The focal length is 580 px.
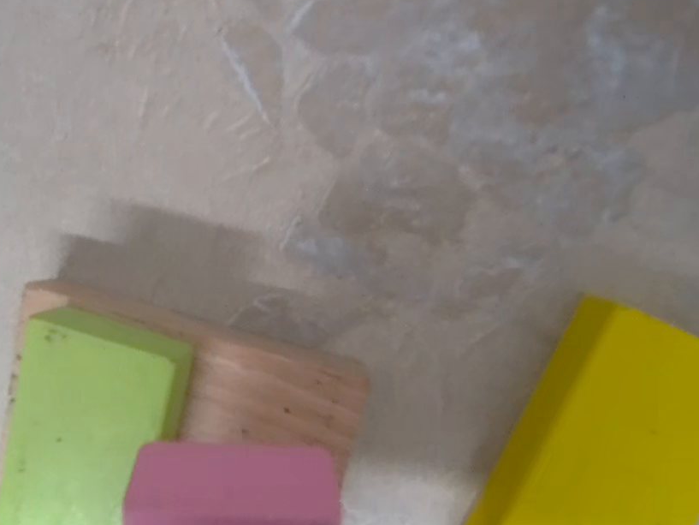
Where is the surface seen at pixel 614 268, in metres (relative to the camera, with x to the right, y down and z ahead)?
(0.051, 0.002, 0.131)

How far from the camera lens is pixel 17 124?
0.125m

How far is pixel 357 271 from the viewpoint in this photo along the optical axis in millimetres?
129

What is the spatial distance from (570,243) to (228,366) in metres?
0.073

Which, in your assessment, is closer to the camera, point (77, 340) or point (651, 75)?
point (77, 340)

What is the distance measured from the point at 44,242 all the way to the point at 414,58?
91mm

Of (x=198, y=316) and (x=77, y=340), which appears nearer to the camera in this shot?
(x=77, y=340)

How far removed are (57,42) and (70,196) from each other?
0.032m

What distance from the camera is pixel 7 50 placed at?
124mm

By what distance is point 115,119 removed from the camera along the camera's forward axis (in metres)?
0.125

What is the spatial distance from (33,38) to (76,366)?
0.074 metres

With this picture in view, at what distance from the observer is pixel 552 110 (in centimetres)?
12.9

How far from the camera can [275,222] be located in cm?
12.8

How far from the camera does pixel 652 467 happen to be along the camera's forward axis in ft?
0.385

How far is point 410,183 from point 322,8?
0.127ft

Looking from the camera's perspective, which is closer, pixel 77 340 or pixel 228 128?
pixel 77 340

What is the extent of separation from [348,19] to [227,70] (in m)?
0.027

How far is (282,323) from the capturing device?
5.09 inches

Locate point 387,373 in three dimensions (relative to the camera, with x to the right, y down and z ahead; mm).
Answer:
(7, 23, 130)

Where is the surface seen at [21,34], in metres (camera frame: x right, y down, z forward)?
(-0.075, -0.049, 0.124)

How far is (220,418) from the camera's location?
0.378 feet
